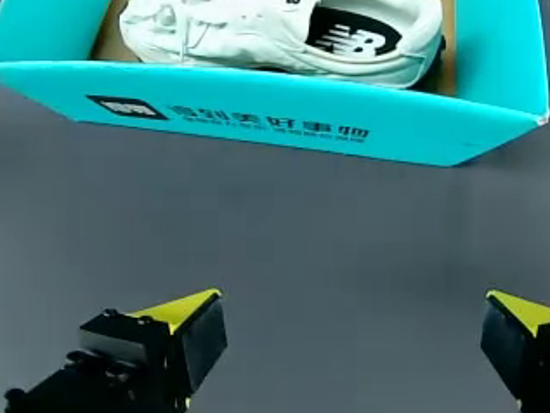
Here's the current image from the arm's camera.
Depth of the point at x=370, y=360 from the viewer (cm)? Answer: 31 centimetres.
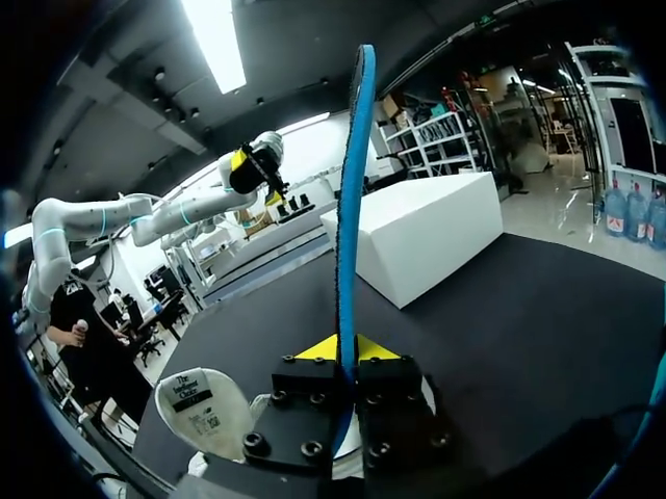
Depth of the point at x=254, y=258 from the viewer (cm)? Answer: 132 centimetres.
